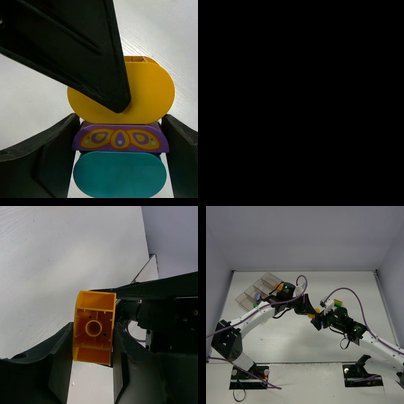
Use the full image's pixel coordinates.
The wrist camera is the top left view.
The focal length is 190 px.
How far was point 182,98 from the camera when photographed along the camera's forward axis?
0.969ft

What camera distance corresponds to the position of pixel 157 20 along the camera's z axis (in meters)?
0.342

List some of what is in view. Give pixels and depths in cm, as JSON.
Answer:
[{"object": "cyan rounded lego", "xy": [119, 175], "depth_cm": 11.6}, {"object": "purple patterned lego", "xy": [119, 138], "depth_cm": 11.3}]

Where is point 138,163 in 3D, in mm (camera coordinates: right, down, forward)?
(23, 38, 113)

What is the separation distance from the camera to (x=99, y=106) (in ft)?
0.379

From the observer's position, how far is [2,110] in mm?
370

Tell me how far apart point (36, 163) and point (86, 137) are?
0.040 m

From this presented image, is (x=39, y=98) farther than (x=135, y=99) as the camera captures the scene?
Yes

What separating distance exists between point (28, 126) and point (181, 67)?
0.278m

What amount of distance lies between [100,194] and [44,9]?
0.351ft

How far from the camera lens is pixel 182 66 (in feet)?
1.010

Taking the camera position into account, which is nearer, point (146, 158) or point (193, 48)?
point (146, 158)

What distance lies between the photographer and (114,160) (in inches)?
4.46

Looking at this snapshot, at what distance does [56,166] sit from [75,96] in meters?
0.039

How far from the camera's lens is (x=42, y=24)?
9.0 cm

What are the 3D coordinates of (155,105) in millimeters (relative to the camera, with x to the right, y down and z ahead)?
(33, 4, 110)

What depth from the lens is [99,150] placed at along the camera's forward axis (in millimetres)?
115

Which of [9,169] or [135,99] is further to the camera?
[135,99]
